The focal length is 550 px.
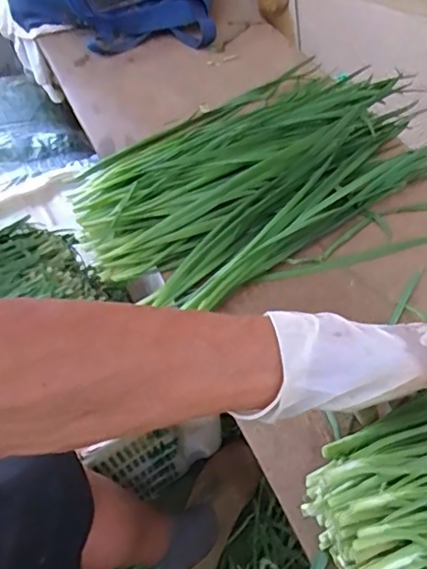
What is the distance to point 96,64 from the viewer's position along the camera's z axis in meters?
0.890

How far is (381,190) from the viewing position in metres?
0.618

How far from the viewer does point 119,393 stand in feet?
0.886

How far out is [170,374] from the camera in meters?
0.277

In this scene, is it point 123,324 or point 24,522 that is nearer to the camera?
point 123,324

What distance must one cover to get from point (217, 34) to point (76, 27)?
228 mm

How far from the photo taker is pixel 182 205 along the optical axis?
61.5cm

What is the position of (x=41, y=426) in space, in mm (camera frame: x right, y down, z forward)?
(-78, 66, 262)

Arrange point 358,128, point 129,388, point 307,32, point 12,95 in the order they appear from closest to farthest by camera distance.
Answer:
1. point 129,388
2. point 358,128
3. point 307,32
4. point 12,95

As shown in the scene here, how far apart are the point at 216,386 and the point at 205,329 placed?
3.1 cm

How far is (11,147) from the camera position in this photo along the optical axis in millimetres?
1234

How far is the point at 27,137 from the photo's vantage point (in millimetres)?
1266

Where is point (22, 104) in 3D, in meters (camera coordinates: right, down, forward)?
(-0.429, -0.408, 1.335)

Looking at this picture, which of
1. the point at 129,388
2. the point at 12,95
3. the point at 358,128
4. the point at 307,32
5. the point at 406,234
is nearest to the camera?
the point at 129,388

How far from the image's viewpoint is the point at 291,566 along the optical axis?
814 mm

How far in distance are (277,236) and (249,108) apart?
0.253m

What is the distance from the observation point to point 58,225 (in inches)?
38.44

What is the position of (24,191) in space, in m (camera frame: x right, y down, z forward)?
(-0.300, -0.148, 0.935)

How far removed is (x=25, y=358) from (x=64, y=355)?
0.63 inches

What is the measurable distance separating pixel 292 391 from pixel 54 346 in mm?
127

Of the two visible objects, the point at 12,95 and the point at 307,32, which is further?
the point at 12,95

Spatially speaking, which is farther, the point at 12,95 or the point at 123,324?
the point at 12,95
